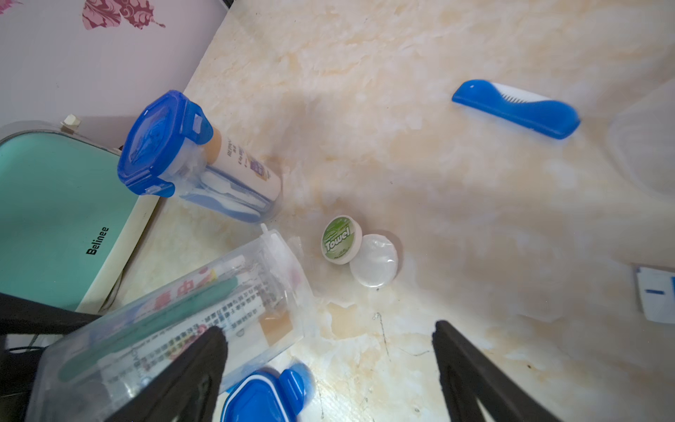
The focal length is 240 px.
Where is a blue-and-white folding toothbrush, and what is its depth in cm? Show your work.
Location: (515, 109)
Opposite edges: (512, 122), (523, 90)
Size in pixels = √((523 − 512)² + (122 − 90)²) = 34 px
Actual size ≈ 3.1 cm
Depth = focal length × actual size ÷ size in pixels = 240 × 3.1 ÷ 34 = 21.9 cm
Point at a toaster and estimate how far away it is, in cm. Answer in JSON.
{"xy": [54, 218], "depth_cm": 33.2}
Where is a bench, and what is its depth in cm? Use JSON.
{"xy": [457, 218], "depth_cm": 20.8}
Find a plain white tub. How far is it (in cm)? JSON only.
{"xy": [374, 259], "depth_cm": 22.1}
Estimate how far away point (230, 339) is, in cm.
14.1
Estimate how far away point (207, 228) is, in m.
0.356
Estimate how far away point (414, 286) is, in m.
0.206
